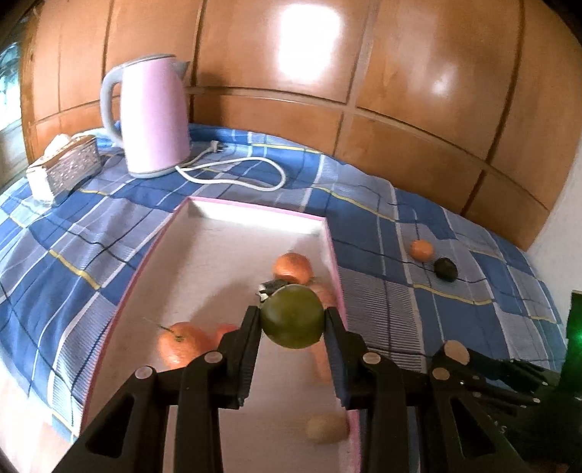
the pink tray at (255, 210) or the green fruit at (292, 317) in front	the green fruit
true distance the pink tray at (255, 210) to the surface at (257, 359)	18.5 cm
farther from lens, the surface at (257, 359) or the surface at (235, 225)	the surface at (235, 225)
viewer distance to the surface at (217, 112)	49.6 cm
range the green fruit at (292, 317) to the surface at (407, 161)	51.7 cm
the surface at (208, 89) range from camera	46.5 cm
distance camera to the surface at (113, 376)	11.8 cm
